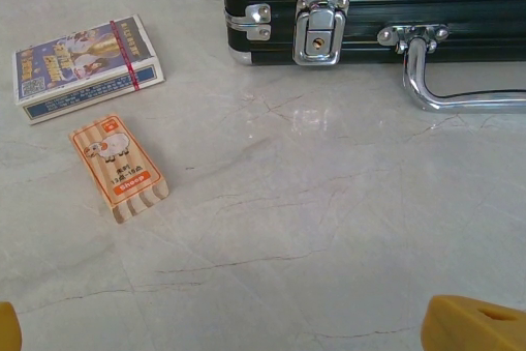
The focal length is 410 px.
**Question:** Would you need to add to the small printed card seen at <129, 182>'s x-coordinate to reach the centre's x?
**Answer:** Yes.

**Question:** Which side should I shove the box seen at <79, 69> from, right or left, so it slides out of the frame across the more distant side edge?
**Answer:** Left.

